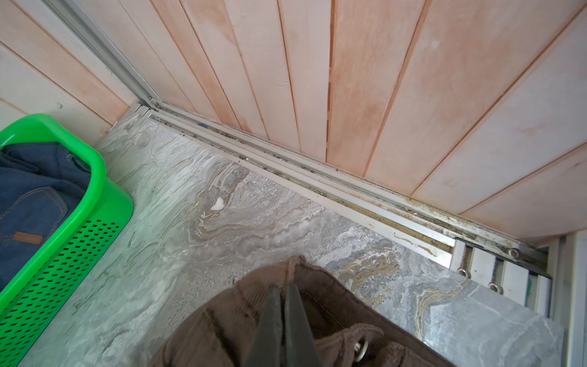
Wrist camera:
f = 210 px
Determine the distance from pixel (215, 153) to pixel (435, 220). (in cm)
Roughly 35.6 cm in a straight line.
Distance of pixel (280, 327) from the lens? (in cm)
Close to 6.9 cm.
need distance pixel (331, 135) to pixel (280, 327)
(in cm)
Best guess: 26.1 cm.
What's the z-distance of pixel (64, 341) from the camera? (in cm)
It's 27.5 cm away.
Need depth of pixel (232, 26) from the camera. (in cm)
23.3 cm or so.
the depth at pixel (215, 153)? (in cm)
Roughly 35.4 cm.
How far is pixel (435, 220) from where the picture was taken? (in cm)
About 29.7 cm.
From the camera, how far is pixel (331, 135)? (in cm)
Roughly 29.6 cm from the viewpoint.
